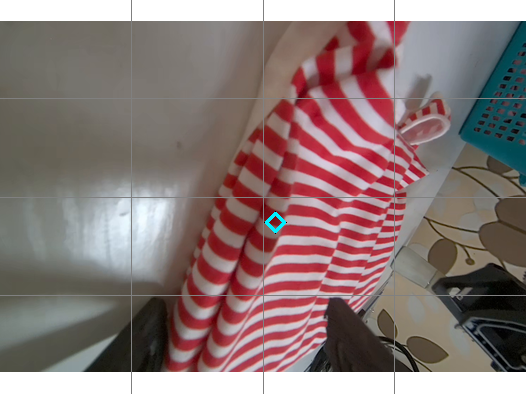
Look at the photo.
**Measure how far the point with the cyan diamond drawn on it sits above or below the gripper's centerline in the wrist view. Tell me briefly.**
3.8 cm up relative to the gripper axis.

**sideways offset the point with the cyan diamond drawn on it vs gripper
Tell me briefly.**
Just about 1.1 cm to the right.

